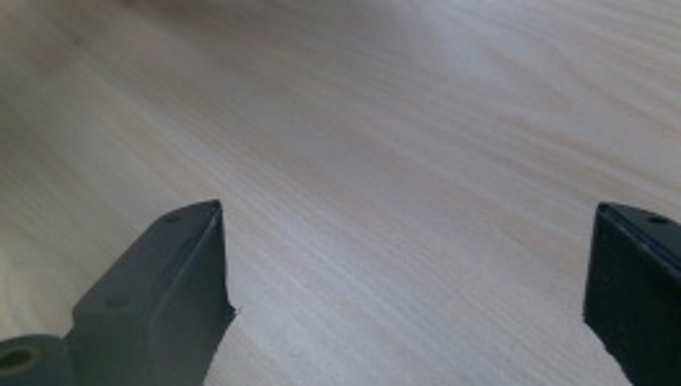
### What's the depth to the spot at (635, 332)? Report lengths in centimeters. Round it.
Somewhere near 8 cm.

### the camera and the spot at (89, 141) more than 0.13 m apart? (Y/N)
Y.

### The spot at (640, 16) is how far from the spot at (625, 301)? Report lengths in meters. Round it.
Somewhere around 0.18 m.

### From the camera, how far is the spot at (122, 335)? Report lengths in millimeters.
Looks like 65 mm.

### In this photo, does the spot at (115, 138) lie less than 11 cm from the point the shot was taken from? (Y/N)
N.

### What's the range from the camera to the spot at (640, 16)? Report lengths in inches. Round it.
I'd say 9 in.

